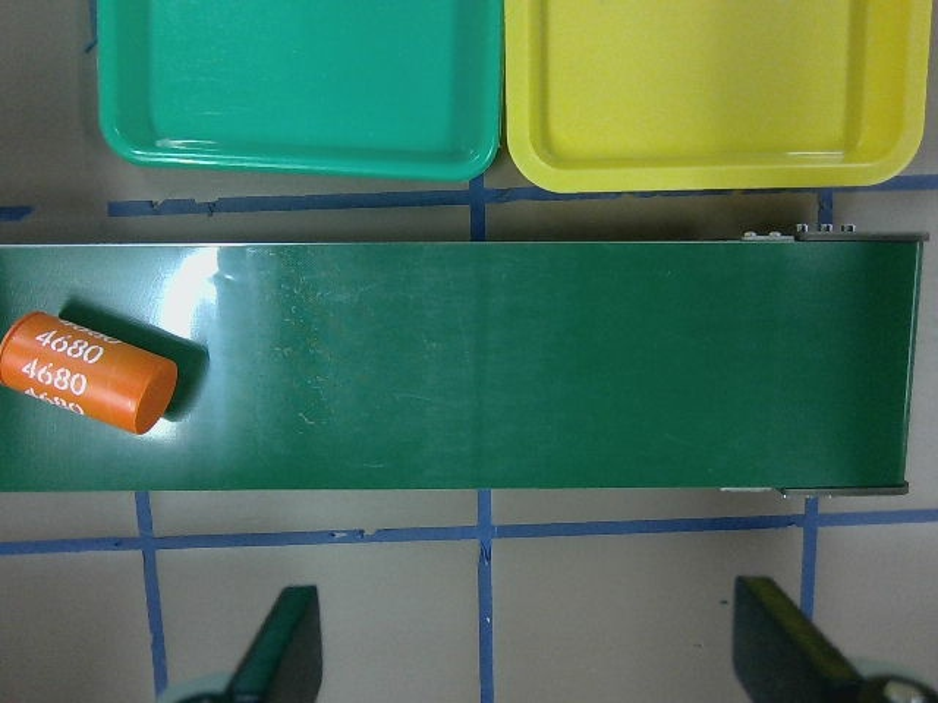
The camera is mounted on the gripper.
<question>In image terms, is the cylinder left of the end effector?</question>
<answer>Yes.</answer>
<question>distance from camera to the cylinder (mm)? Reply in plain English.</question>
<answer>About 381 mm from the camera.</answer>
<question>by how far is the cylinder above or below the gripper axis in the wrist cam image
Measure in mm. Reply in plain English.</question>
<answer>Moving 27 mm up aligns it.</answer>
